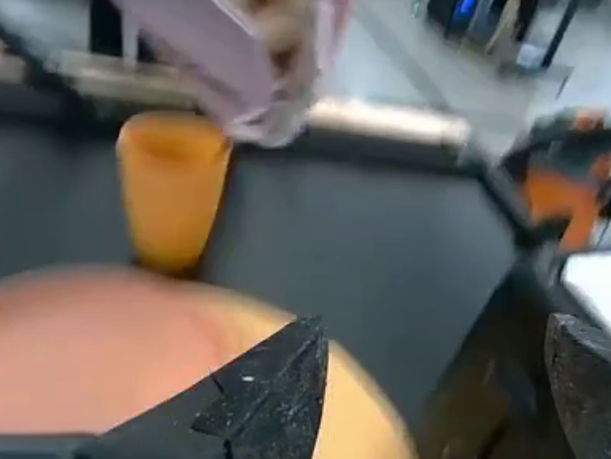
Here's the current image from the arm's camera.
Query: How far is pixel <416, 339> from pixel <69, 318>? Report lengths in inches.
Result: Looks like 10.6 inches.
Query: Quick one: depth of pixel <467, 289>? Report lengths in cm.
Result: Around 51.3 centimeters.
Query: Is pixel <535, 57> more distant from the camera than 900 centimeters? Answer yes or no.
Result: no
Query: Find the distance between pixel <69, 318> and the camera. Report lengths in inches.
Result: Somewhere near 15.3 inches.
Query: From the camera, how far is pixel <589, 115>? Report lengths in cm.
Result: Pixel <589, 115> sits about 187.4 centimeters away.
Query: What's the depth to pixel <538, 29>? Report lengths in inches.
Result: Pixel <538, 29> sits about 168.1 inches away.
